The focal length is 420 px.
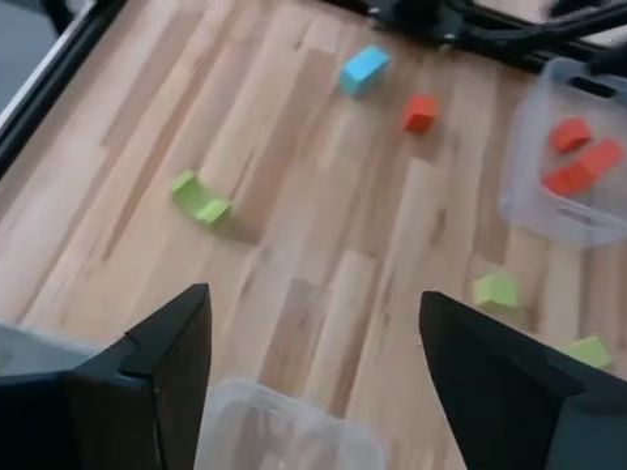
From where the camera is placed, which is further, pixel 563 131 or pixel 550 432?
pixel 563 131

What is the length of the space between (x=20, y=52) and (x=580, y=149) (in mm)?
1786

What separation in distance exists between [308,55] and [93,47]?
0.27m

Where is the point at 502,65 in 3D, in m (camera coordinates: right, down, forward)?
(0.265, -0.238, 0.602)

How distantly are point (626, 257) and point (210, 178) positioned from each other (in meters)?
0.49

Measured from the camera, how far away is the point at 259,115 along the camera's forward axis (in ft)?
1.66

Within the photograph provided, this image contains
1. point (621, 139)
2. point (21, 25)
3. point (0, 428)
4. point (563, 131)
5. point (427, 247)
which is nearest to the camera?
point (0, 428)

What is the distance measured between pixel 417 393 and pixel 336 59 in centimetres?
42.0

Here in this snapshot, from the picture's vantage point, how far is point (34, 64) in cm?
148.7

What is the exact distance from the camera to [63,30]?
21.66 inches

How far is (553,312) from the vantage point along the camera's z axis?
1.531ft

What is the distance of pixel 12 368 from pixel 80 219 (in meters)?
0.15

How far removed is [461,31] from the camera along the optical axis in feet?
1.92

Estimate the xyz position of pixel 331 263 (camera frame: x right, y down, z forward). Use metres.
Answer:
(0.018, 0.030, 0.450)

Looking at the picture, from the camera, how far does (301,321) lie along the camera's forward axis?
421mm

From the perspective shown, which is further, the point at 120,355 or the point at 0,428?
the point at 120,355

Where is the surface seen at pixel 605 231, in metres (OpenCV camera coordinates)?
(0.314, -0.004, 0.461)

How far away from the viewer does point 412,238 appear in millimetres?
476

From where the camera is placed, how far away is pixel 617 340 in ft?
1.53

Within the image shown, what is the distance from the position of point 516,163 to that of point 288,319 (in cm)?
32.5

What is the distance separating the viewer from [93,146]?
457 mm

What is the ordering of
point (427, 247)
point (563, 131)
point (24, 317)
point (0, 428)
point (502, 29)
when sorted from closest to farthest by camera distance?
point (0, 428) → point (24, 317) → point (427, 247) → point (563, 131) → point (502, 29)

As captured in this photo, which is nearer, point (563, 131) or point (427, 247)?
point (427, 247)
